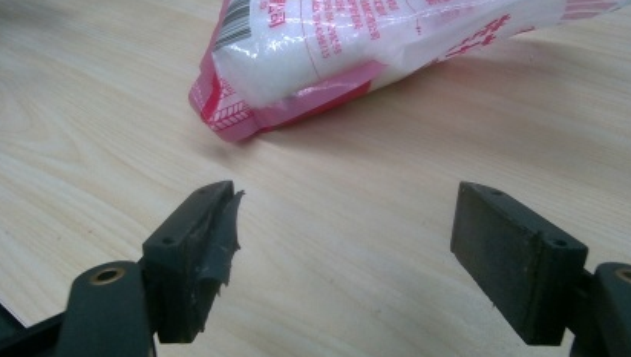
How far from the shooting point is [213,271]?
0.07 m

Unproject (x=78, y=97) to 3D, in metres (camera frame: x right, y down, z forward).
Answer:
(-0.144, -0.049, 0.200)

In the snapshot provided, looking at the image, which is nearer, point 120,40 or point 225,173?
point 225,173

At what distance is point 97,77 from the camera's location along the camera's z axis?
210 millimetres

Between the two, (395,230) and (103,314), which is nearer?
(103,314)

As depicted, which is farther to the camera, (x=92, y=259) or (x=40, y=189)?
(x=40, y=189)

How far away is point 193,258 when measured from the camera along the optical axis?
6.7 centimetres

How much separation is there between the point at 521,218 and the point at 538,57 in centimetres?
16.3

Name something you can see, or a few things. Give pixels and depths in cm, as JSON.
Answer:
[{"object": "bag", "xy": [357, 46], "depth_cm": 13.4}]

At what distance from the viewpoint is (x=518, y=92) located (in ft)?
0.58

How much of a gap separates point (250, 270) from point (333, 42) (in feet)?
0.32

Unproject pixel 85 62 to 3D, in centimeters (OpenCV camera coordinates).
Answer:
(-15.5, -7.8, 22.1)

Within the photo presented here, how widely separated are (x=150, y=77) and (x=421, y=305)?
0.648 feet

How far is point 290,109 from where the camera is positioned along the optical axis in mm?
154

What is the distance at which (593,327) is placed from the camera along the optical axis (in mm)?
60

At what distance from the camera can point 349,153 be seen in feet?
0.53

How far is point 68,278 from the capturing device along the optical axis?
0.444 ft

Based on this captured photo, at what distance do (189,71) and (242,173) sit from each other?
0.09 meters
